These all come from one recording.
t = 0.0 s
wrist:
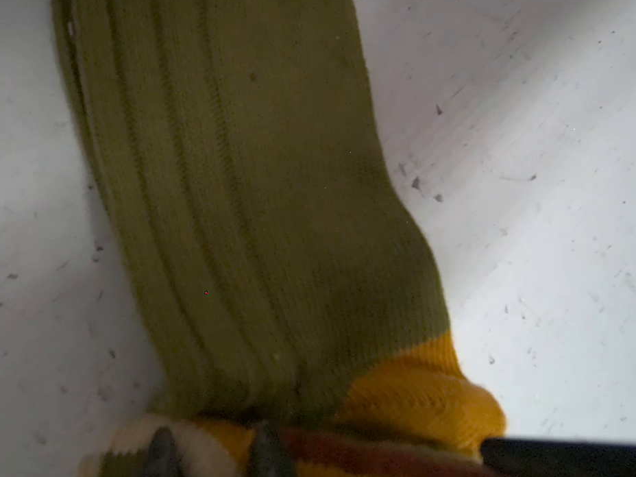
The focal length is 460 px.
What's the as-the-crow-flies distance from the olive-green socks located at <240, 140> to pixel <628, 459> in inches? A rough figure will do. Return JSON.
{"result_in": 3}
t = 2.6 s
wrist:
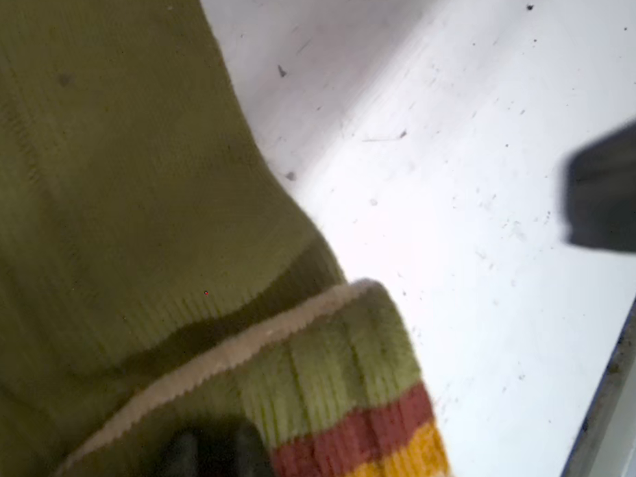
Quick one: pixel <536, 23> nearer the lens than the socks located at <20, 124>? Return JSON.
{"result": false}
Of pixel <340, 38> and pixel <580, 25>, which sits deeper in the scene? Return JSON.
{"result": "pixel <580, 25>"}
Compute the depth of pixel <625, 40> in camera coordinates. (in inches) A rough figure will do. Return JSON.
{"result_in": 9}
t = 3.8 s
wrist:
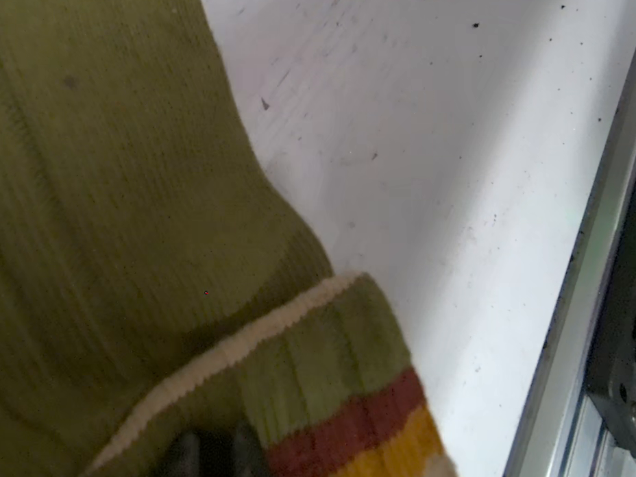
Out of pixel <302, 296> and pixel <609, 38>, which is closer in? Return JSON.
{"result": "pixel <302, 296>"}
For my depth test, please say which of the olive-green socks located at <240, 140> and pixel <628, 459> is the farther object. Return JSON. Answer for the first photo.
{"result": "olive-green socks located at <240, 140>"}
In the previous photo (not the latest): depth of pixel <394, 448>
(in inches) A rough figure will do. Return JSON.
{"result_in": 4}
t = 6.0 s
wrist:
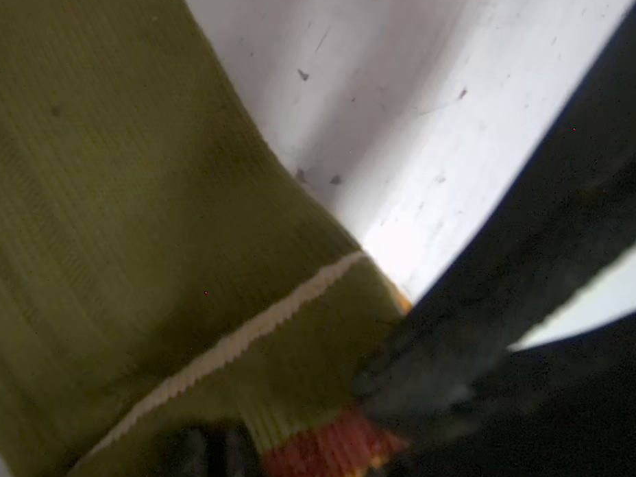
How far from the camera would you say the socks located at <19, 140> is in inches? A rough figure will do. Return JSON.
{"result_in": 3}
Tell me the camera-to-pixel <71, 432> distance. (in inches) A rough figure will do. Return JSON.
{"result_in": 4}
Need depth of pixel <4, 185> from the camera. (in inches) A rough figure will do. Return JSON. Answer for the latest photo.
{"result_in": 3}
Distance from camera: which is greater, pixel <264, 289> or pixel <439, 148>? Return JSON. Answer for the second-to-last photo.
{"result": "pixel <439, 148>"}
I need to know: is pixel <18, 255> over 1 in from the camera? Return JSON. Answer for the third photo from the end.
{"result": true}
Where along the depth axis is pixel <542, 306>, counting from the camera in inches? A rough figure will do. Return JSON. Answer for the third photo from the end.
{"result_in": 8}
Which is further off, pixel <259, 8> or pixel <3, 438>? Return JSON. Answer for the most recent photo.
{"result": "pixel <259, 8>"}
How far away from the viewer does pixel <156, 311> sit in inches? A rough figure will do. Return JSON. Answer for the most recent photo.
{"result_in": 4}
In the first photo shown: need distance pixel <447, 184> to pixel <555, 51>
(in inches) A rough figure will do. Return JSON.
{"result_in": 3}
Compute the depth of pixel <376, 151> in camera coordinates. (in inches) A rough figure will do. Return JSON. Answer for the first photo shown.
{"result_in": 6}
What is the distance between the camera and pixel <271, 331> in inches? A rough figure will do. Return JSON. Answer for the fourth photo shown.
{"result_in": 4}
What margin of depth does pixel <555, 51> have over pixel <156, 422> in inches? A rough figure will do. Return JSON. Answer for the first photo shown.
{"result_in": 3}
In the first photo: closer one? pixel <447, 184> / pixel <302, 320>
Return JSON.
{"result": "pixel <302, 320>"}
